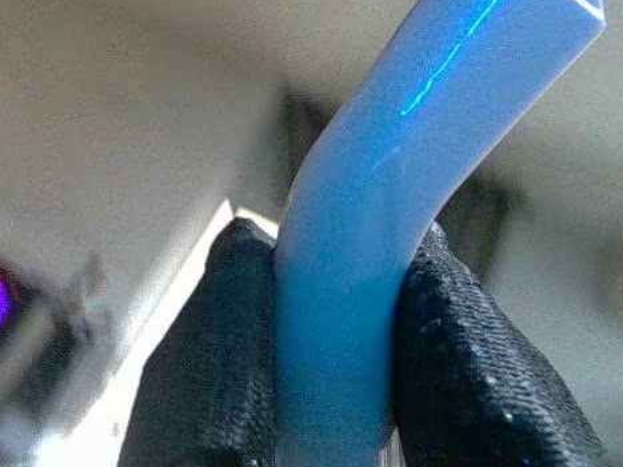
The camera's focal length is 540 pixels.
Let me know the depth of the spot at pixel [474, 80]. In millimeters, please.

The camera is 75 mm from the spot at pixel [474, 80].

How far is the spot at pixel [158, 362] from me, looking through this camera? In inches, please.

2.8 in, roughly.

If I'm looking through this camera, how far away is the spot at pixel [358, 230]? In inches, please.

The camera is 2.9 in from the spot at pixel [358, 230].

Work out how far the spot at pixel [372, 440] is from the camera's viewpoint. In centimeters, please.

The depth is 8.3 cm.

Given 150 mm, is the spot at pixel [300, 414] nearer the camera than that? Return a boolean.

true

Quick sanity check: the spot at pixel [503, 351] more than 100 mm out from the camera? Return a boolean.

false

